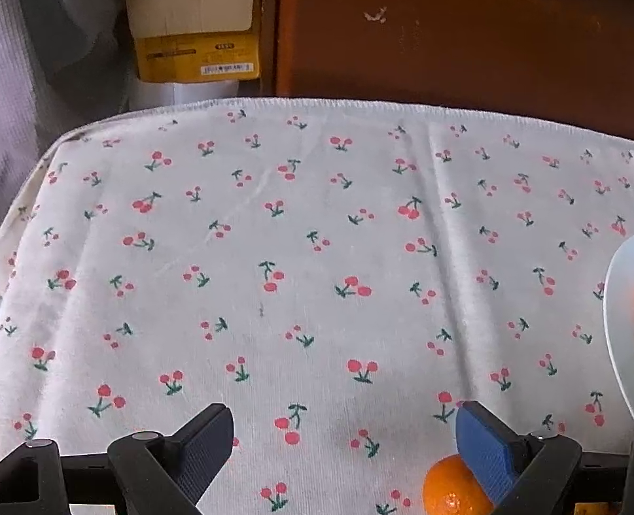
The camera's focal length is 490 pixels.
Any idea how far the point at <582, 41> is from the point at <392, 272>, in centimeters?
22.2 centimeters.
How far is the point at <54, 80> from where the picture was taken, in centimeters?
39.1 centimeters.
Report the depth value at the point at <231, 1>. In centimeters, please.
39.2 centimeters.
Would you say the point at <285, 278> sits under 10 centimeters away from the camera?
No.
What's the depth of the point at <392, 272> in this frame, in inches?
9.8 inches.
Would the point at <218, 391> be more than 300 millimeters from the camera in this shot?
No.
